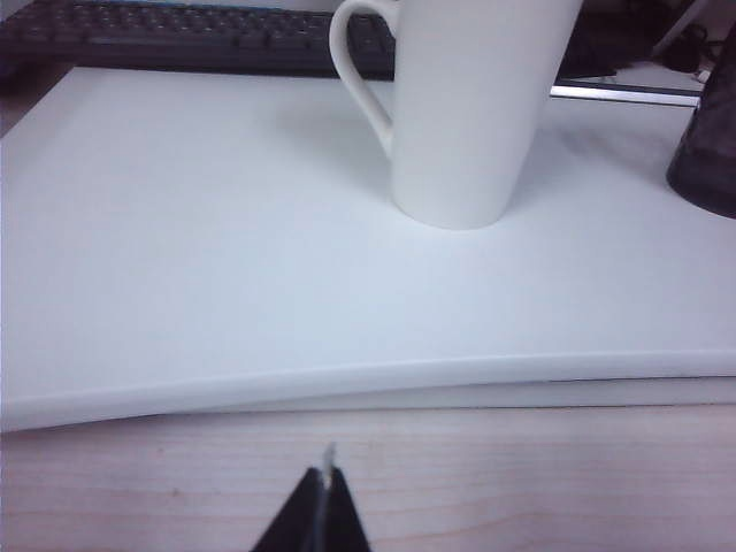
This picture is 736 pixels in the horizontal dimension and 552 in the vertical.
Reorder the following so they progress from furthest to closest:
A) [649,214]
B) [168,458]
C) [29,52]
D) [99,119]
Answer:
[29,52] > [99,119] > [649,214] > [168,458]

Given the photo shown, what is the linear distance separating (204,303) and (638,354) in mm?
190

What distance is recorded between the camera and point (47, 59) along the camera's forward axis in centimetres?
40.3

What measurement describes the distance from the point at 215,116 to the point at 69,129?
0.092 meters

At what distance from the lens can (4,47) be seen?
39.7 centimetres

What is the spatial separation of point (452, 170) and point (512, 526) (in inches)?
6.52

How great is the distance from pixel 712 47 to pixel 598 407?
519 mm

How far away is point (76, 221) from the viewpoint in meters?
0.264

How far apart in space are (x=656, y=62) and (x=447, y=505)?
54.7cm

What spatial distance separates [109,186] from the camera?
0.291m

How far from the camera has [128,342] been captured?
0.207 meters

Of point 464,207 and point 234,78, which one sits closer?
point 464,207

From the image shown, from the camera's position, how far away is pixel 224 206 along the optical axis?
286 millimetres

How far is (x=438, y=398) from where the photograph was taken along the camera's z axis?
248 millimetres

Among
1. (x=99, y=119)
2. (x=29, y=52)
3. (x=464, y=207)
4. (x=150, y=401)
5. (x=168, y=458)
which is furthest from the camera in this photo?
(x=29, y=52)

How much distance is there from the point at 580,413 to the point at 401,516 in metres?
0.109

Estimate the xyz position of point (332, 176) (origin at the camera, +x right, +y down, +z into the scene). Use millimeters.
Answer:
(-28, -62, 322)

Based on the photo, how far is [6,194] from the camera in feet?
0.905

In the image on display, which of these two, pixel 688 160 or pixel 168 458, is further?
pixel 688 160

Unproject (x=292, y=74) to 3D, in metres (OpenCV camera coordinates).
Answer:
(-0.071, -0.171, 0.440)

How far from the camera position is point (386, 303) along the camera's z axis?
0.781 ft

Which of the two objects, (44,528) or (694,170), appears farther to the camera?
(694,170)

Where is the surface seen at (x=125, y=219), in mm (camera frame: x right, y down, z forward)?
(-129, -30, 269)
